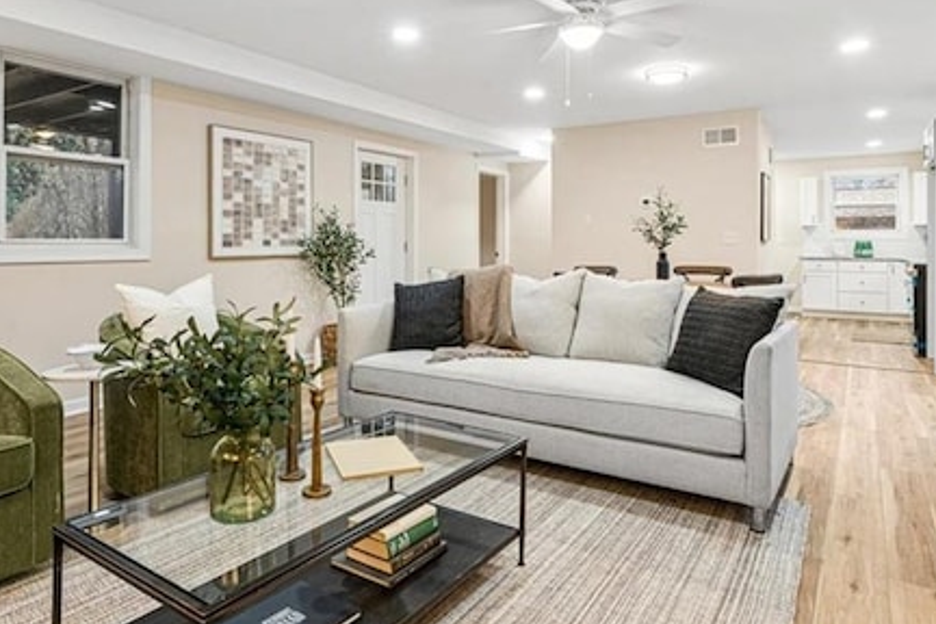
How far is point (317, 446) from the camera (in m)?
1.867
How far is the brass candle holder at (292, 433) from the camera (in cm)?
194.7
